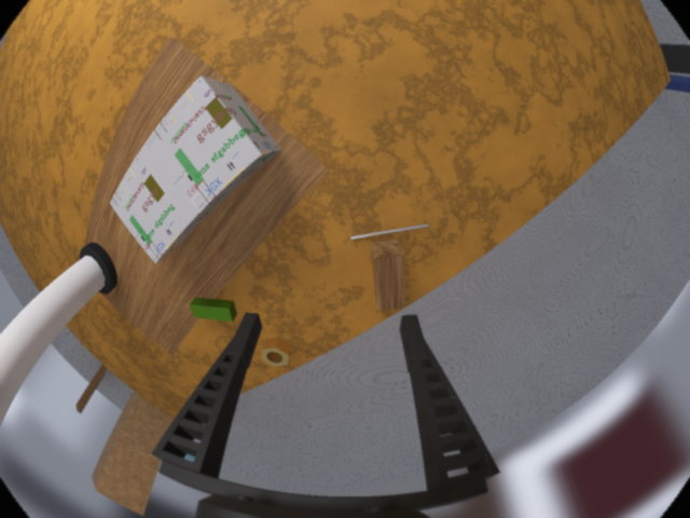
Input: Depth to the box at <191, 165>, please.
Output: 0.170 m.
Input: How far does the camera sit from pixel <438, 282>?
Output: 0.294 m.
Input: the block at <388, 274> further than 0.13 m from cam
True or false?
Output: True.
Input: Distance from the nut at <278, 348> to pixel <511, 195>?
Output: 0.351 m.
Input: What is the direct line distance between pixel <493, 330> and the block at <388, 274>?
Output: 1.472 m.
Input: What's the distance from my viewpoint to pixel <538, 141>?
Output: 0.209 m.
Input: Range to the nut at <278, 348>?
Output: 0.323 m.
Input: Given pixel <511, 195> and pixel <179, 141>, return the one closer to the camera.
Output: Pixel <179, 141>.
